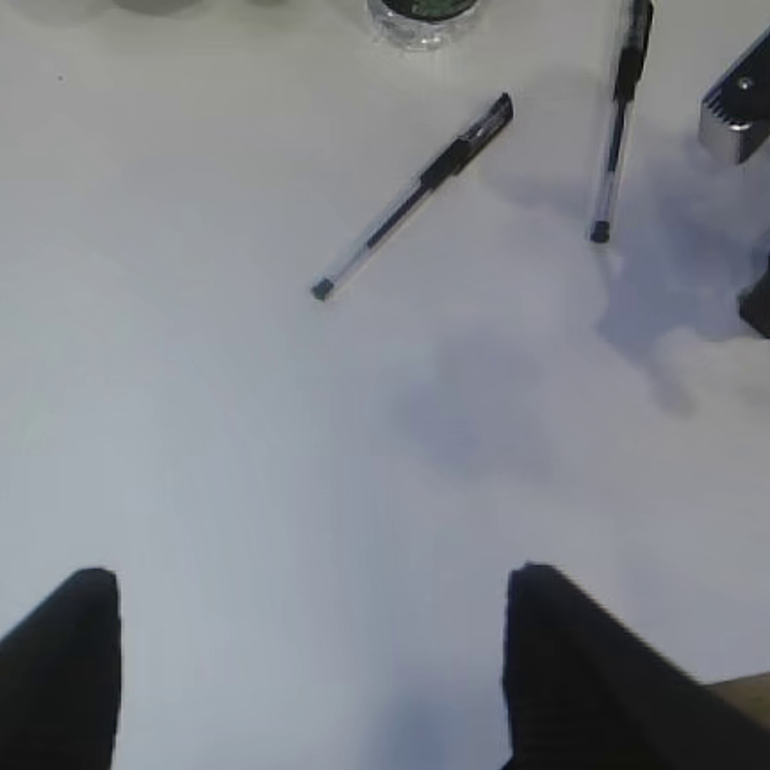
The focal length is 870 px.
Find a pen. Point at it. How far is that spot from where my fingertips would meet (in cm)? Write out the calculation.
Where the fingertips would meet: at (313, 629), depth ≈ 12.0 cm
Pen: at (476, 138), depth ≈ 45.3 cm
Ahead = object depth - fingertip depth = 45.3 - 12.0 = 33.3 cm
Right of the fingertips ≈ 9.0 cm
Down from the fingertips ≈ -16.6 cm
Distance = √(ahead² + right² + down²) = √(33.3² + 9.0² + (-16.6)²) = 38.3 cm
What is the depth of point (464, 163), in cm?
45.2
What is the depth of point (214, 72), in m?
0.463
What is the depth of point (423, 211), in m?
0.447
